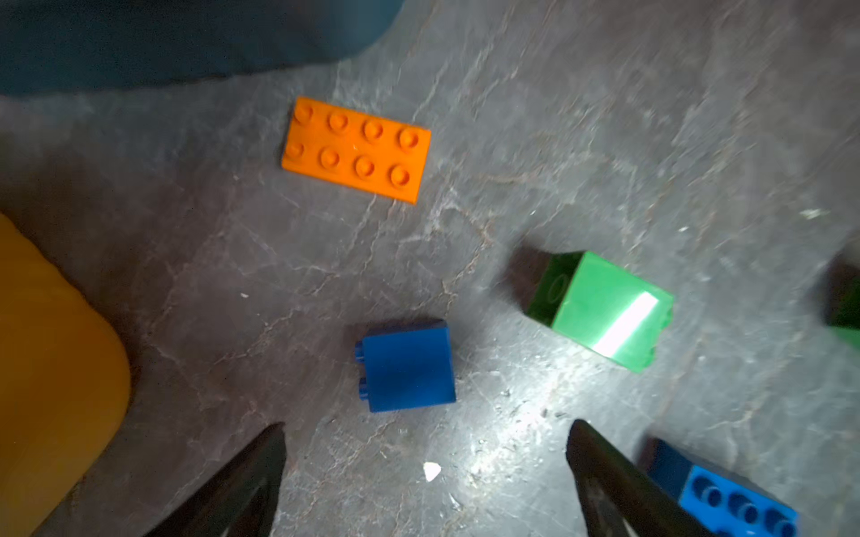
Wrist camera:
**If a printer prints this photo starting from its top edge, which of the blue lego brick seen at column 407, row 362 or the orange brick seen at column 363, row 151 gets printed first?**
the orange brick

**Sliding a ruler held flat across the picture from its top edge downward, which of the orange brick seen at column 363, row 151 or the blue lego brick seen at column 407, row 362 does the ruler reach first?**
the orange brick

